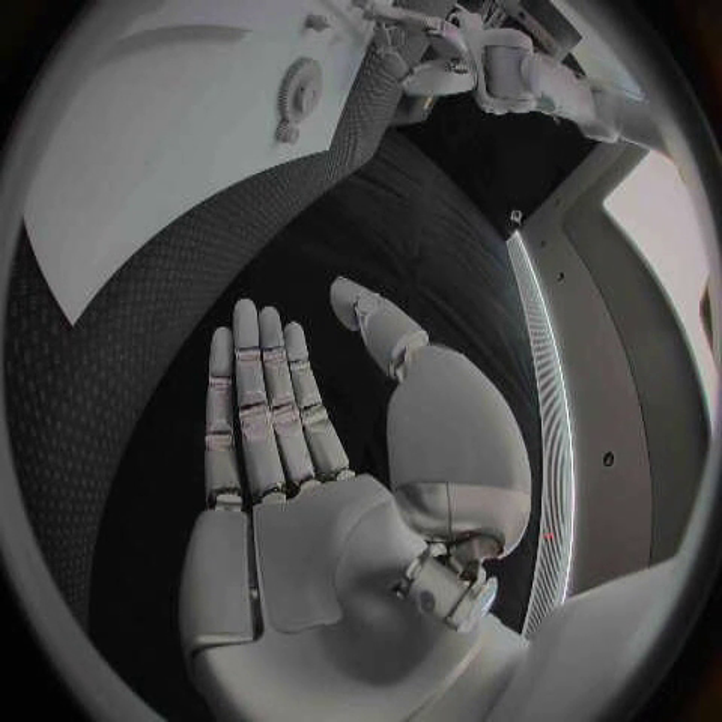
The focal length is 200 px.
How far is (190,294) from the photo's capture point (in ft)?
0.565

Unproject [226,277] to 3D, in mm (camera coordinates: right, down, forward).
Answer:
(-176, -90, 230)

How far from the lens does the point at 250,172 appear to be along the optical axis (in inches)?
6.16

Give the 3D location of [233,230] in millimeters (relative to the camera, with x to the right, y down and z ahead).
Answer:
(-146, -124, 195)

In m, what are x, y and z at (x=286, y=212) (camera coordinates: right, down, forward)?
(-0.120, -0.203, 0.299)

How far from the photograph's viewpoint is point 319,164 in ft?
0.981

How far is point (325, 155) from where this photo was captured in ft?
0.968

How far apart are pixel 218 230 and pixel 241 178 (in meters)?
0.052

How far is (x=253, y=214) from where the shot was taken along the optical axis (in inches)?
8.44

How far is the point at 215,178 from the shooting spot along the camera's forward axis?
12.1cm

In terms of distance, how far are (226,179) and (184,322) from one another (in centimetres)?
13.5

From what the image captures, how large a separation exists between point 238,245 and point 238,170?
3.72 inches

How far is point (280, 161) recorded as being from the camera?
0.627 ft

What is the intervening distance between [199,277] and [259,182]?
0.114 meters

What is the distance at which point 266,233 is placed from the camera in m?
0.275

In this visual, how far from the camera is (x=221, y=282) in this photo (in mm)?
224
